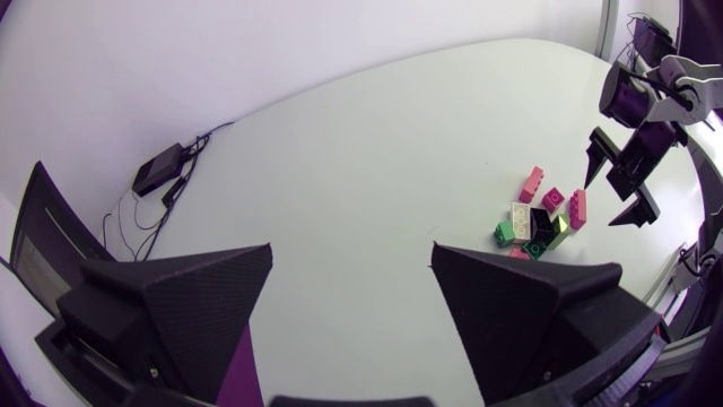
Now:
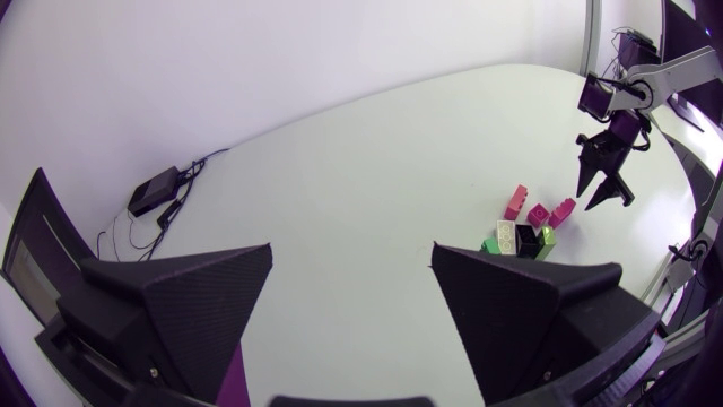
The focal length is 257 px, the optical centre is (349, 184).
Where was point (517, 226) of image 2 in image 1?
[532, 210]
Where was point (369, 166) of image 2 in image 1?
[380, 140]
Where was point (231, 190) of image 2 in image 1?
[235, 166]
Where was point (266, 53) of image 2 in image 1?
[269, 24]
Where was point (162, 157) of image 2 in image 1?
[164, 135]
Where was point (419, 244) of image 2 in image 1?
[432, 225]
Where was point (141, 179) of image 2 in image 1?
[145, 157]
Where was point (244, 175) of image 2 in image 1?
[249, 150]
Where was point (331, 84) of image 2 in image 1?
[339, 54]
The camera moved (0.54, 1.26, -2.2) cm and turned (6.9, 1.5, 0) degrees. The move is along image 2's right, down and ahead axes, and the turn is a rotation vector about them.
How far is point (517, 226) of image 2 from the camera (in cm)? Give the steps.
Match in image 1: (532, 210)
Lens distortion: too large to triangulate
Depth ~ 36.0 cm
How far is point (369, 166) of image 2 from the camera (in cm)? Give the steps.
Match in image 1: (380, 140)
Lens distortion: small
Corrected for the turn = (380, 140) rotated by (-6.9, -1.5, 0) degrees = (373, 171)
Shift in y = 171 - 166 = 5 px, too small to triangulate
Depth ~ 57.4 cm
